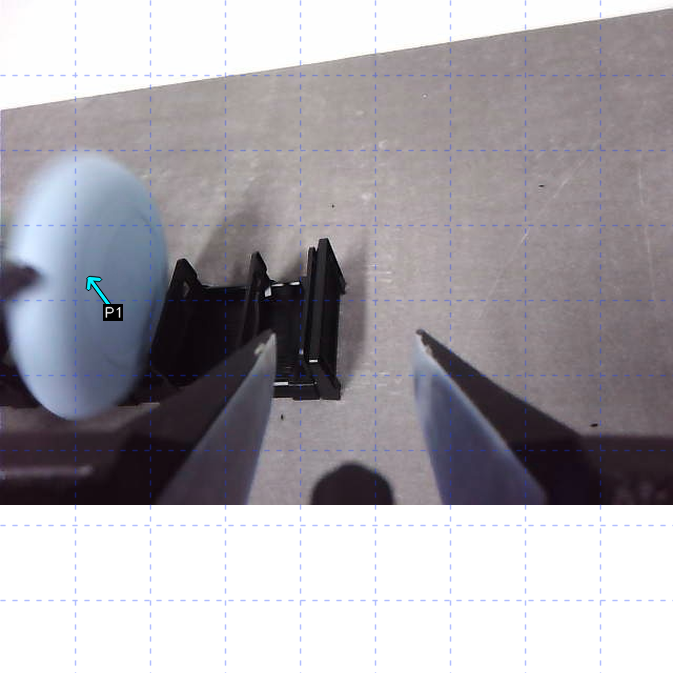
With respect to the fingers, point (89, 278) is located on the left.
